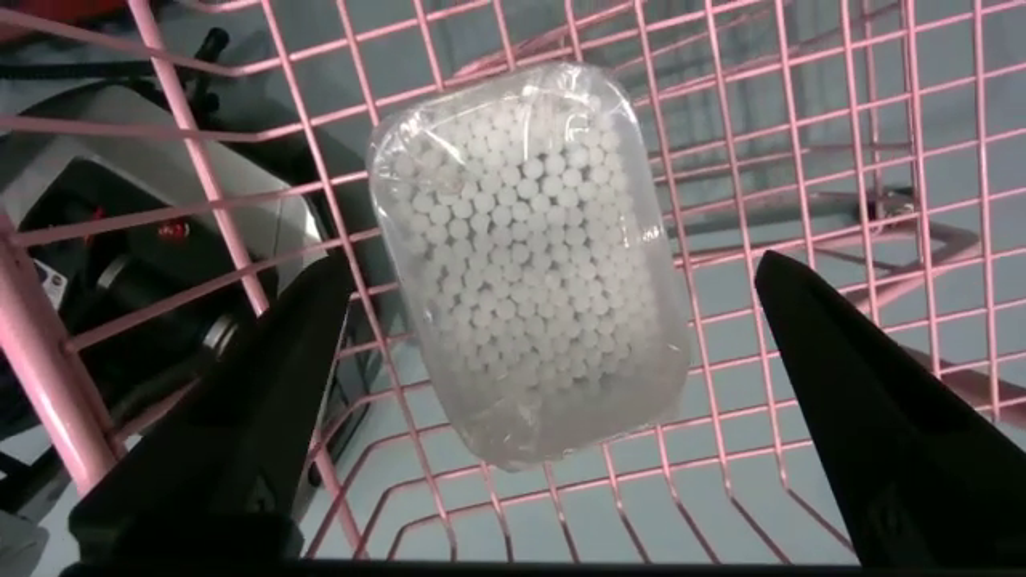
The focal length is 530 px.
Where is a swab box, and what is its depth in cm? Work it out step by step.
Pixel: (521, 263)
Endpoints: (479, 84), (595, 442)
Size in the image = √((595 − 479)² + (442 − 84)²) = 376 px
Physical size ≈ 9.0 cm
Distance = focal length × physical size ÷ size in the image = 530 × 9.0 ÷ 376 = 12.7 cm
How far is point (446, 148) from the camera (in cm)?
11.7
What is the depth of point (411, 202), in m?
0.120
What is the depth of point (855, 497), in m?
0.086
